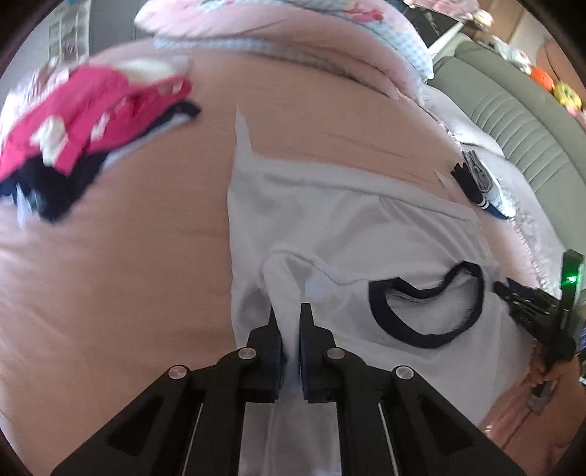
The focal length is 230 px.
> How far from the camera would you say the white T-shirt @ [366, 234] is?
19.3 centimeters
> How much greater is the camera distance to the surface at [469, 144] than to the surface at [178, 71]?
26.3 centimeters
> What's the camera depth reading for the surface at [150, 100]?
17.9 centimeters
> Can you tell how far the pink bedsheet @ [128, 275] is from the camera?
12.8 centimeters
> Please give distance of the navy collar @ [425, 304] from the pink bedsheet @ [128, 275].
24.0 centimeters
